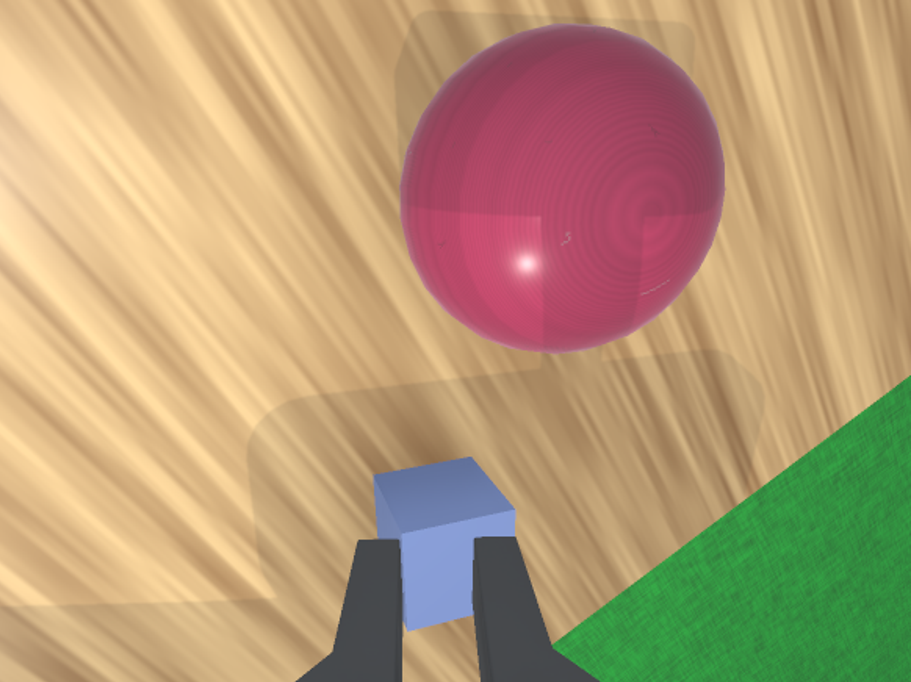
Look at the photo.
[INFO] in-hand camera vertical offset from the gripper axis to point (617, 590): 4 inches down
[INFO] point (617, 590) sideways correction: 3 inches to the right
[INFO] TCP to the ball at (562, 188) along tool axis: 1 inch
